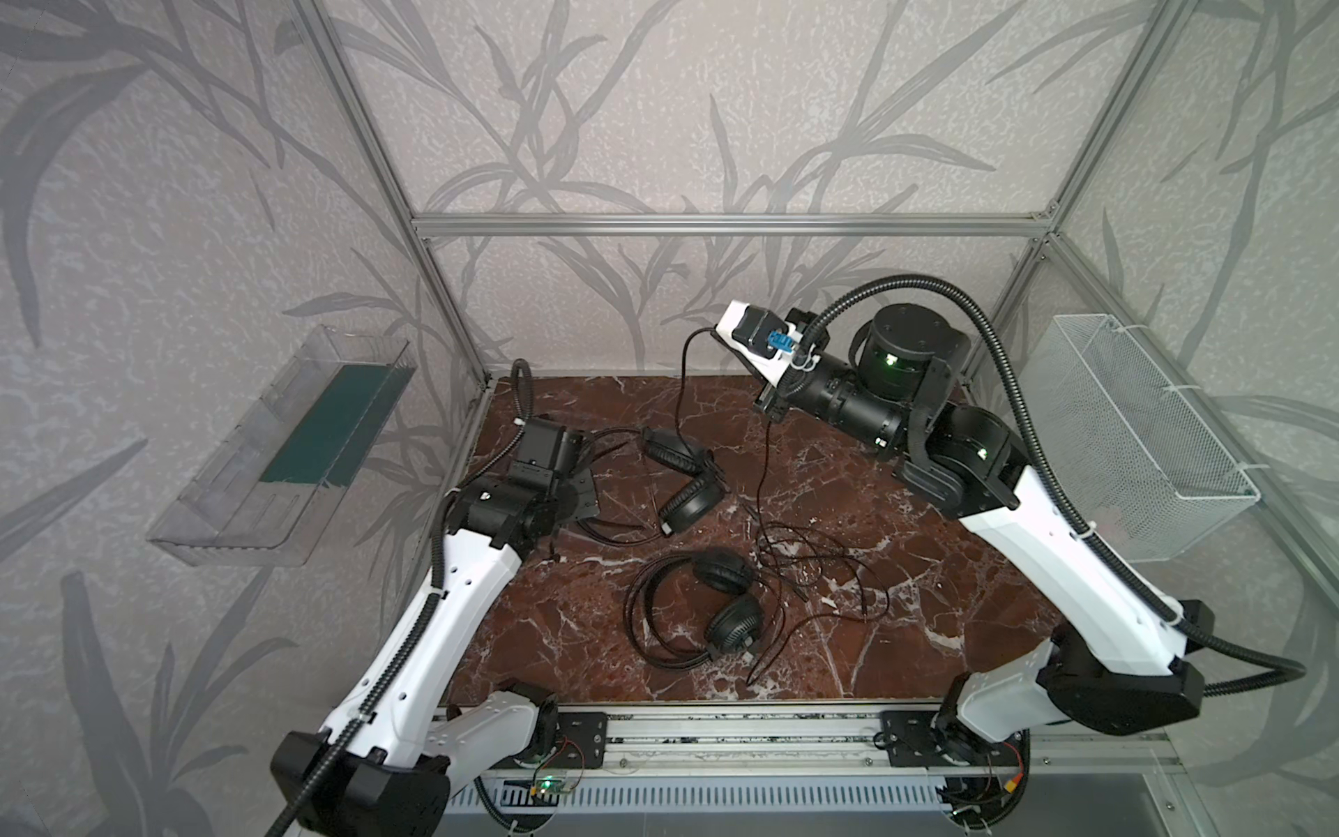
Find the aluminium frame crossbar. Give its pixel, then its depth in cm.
(427, 227), 95.6 cm
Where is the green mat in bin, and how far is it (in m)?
(346, 430), 0.655 m
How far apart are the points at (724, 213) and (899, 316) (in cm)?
67.2
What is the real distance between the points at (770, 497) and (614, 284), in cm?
55.0
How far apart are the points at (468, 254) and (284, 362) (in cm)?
42.4
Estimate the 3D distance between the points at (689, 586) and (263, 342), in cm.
71.6
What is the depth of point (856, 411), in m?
0.437
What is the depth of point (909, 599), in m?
0.891
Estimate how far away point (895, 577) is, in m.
0.919
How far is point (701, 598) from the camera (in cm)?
89.3
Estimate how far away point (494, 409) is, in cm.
117.1
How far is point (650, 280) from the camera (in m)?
1.087
